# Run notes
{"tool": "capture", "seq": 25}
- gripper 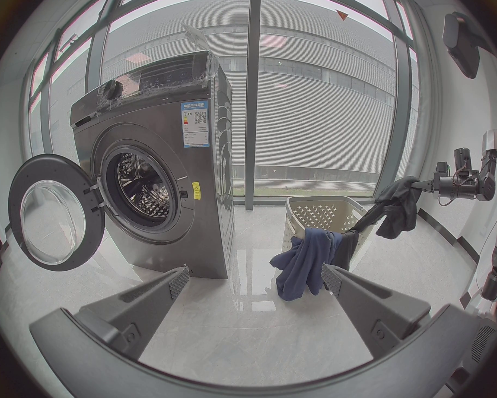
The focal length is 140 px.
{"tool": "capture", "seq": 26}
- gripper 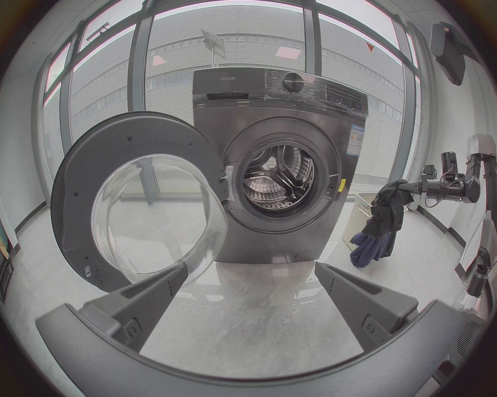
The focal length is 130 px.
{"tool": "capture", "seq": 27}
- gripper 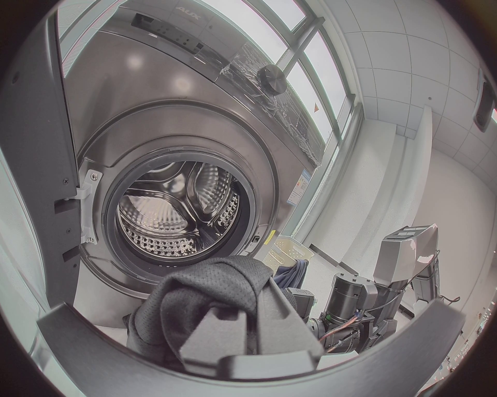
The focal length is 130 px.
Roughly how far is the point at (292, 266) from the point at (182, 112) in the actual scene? about 765 mm
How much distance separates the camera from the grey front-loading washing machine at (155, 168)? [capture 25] about 359 mm
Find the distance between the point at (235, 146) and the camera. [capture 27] about 238 mm
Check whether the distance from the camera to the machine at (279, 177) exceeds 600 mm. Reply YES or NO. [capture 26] YES
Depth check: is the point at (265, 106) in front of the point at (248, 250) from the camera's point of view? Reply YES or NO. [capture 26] YES
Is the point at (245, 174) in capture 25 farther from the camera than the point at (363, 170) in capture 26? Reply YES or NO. NO
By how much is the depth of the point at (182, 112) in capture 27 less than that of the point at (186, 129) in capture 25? 146 mm
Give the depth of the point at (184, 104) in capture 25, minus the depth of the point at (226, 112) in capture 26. -73 mm
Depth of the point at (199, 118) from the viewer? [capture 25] about 297 mm
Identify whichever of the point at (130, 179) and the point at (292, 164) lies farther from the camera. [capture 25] the point at (292, 164)
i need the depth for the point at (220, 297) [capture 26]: about 527 mm
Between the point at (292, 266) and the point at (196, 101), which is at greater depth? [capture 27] the point at (292, 266)
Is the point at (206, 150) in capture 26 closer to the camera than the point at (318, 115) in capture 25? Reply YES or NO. YES
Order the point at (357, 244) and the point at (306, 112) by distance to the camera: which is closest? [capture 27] the point at (306, 112)
